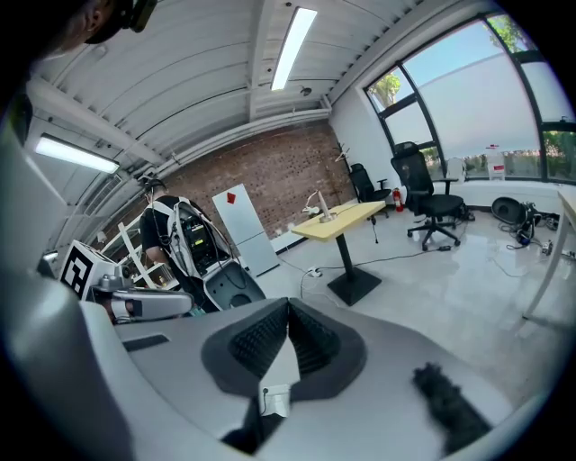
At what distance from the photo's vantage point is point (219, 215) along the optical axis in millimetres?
2507

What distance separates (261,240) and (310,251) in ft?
2.940

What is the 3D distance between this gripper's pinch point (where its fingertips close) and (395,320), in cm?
114.9

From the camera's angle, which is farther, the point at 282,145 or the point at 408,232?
the point at 282,145

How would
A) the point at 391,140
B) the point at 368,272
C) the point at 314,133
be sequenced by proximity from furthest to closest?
1. the point at 314,133
2. the point at 391,140
3. the point at 368,272

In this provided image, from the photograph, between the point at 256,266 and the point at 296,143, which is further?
the point at 296,143

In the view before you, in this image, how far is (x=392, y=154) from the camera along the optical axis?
215.2 centimetres

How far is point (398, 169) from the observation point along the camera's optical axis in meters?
1.232

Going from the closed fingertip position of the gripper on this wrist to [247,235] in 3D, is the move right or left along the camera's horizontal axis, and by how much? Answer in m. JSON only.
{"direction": "left", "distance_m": 0.698}

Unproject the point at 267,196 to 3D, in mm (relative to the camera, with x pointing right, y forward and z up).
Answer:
(-476, 2732, 724)

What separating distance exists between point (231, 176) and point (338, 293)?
106.38 inches

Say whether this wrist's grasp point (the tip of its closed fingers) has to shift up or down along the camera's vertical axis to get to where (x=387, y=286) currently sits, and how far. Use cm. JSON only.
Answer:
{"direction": "down", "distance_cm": 45.1}

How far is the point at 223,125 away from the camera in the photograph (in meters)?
2.135

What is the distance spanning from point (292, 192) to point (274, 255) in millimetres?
1412

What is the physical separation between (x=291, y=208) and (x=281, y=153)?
122.8 cm

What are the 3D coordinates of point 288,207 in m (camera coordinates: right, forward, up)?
(-0.048, 2.884, 0.520)

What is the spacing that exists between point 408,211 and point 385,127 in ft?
5.695

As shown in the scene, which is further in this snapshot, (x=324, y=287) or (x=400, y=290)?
(x=324, y=287)

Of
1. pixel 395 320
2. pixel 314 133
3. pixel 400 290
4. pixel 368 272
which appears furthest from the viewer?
pixel 314 133

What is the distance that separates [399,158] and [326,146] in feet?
7.141

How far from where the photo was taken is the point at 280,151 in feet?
8.779

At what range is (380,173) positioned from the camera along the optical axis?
245.6 cm

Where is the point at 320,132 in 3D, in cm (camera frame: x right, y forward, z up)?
(74.4, 286.6, 244.3)

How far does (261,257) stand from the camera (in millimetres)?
2242

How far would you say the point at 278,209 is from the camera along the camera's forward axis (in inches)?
111.30

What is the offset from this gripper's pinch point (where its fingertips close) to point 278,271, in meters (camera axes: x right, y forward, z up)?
(-0.196, 2.089, -0.612)

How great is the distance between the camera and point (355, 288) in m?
1.165
